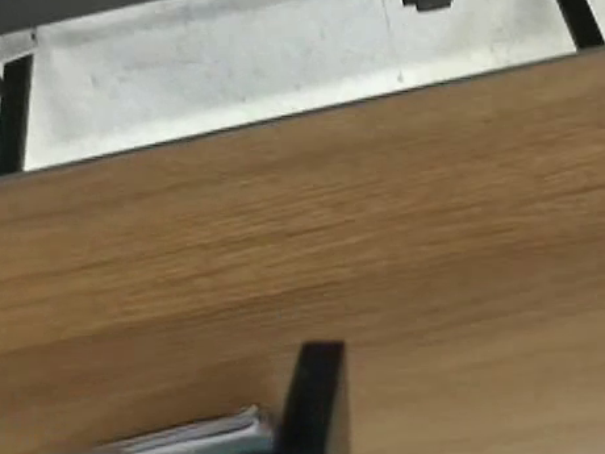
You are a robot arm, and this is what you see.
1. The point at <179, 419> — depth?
Roughly 0.648 m from the viewpoint.
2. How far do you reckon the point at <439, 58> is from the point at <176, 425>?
Roughly 0.717 m in a straight line.
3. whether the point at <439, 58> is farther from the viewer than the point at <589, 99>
Yes
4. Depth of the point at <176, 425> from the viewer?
Maybe 0.650 m.
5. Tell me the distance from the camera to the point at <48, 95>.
Roughly 1.271 m.
